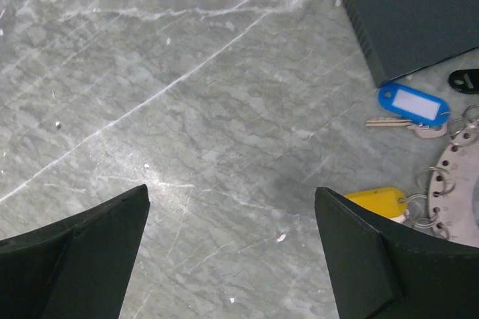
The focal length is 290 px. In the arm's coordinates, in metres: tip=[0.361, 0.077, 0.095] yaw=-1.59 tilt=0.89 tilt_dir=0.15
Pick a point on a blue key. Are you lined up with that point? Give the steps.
Blue key: pixel (414, 104)
Going straight down, the gripper lands at: (257, 181)
Gap right in the picture ~ 0.114 m
Gap up in the picture ~ 0.057 m
Picture right, in the arm's axes = (cos(yaw), sin(yaw)) = (cos(-1.59), sin(-1.59)) = (-0.019, -1.000)
Picture up, in the arm's axes = (-sin(yaw), cos(yaw)) = (1.000, -0.019)
Move = gap right * picture right + gap up * picture up = 0.114 * (-0.019, -1.000) + 0.057 * (1.000, -0.019) = (0.055, -0.115) m
New position = tip + move = (0.361, 0.077) + (0.055, -0.115) = (0.416, -0.038) m
Distance to move = sqrt(0.055**2 + (-0.115)**2) = 0.127 m
Lined up (within 0.02 m)? 0.127 >= 0.02, so no
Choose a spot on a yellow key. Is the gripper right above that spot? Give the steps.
Yellow key: pixel (378, 201)
Going straight down, the gripper lands at: (257, 181)
Gap right in the picture ~ 0.090 m
Gap up in the picture ~ -0.012 m
Picture right, in the arm's axes = (cos(yaw), sin(yaw)) = (cos(-1.59), sin(-1.59)) = (-0.019, -1.000)
Picture up, in the arm's axes = (-sin(yaw), cos(yaw)) = (1.000, -0.019)
Move = gap right * picture right + gap up * picture up = 0.090 * (-0.019, -1.000) + (-0.012) * (1.000, -0.019) = (-0.014, -0.090) m
New position = tip + move = (0.361, 0.077) + (-0.014, -0.090) = (0.347, -0.013) m
Distance to move = sqrt((-0.014)**2 + (-0.090)**2) = 0.091 m
Lined up (within 0.02 m)? 0.091 >= 0.02, so no
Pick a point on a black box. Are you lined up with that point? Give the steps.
Black box: pixel (434, 30)
Going straight down, the gripper lands at: (257, 181)
Gap right in the picture ~ 0.118 m
Gap up in the picture ~ 0.100 m
Picture right, in the arm's axes = (cos(yaw), sin(yaw)) = (cos(-1.59), sin(-1.59)) = (-0.019, -1.000)
Picture up, in the arm's axes = (-sin(yaw), cos(yaw)) = (1.000, -0.019)
Move = gap right * picture right + gap up * picture up = 0.118 * (-0.019, -1.000) + 0.100 * (1.000, -0.019) = (0.098, -0.120) m
New position = tip + move = (0.361, 0.077) + (0.098, -0.120) = (0.459, -0.043) m
Distance to move = sqrt(0.098**2 + (-0.120)**2) = 0.155 m
Lined up (within 0.02 m)? 0.155 >= 0.02, so no
